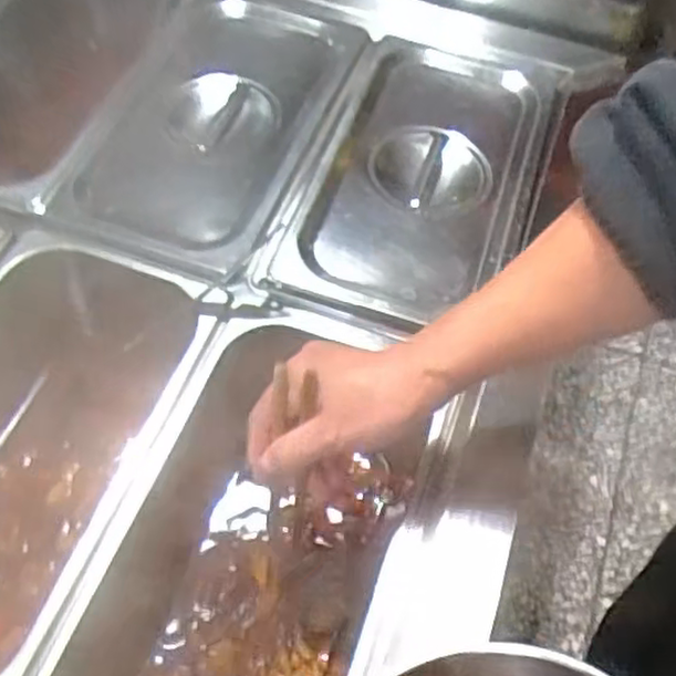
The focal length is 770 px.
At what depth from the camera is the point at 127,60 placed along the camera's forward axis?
2.647 ft

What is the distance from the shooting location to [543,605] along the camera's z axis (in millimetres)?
1236

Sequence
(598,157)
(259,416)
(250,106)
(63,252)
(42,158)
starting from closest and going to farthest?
(598,157) → (259,416) → (63,252) → (250,106) → (42,158)

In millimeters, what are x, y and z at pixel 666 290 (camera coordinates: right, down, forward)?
(155, -22, 363)

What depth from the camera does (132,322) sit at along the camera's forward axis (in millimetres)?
602

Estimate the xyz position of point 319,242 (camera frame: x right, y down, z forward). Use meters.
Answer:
(-0.014, -0.072, 0.586)

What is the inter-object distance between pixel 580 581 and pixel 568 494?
0.150 metres

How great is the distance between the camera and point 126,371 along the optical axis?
24.25 inches

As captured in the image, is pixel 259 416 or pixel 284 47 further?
pixel 284 47

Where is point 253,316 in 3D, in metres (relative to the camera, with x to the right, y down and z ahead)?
(-0.061, -0.015, 0.563)

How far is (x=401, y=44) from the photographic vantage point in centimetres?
72.6

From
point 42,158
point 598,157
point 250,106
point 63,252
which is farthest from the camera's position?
point 42,158

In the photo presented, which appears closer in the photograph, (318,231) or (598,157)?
(598,157)

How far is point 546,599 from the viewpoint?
1.241 metres

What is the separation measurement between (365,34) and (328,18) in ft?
0.134

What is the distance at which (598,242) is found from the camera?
0.374 meters

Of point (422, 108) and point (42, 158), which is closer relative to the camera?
point (422, 108)

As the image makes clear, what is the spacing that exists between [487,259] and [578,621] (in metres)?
0.845

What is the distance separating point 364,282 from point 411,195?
0.341ft

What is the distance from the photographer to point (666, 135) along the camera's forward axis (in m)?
0.336

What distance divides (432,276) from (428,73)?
24.9cm

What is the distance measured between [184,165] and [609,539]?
102.0 cm

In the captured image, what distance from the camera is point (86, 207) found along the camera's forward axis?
604mm
